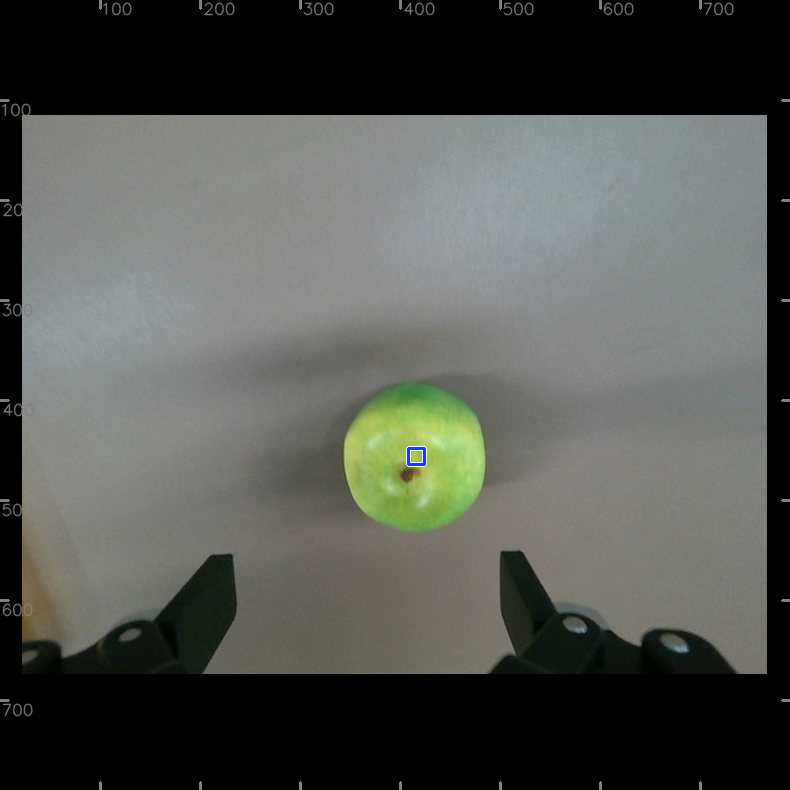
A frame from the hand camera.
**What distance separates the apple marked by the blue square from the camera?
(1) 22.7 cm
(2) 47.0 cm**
1

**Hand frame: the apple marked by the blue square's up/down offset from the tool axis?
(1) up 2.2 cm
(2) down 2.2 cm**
1

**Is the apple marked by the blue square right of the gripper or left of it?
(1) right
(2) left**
1

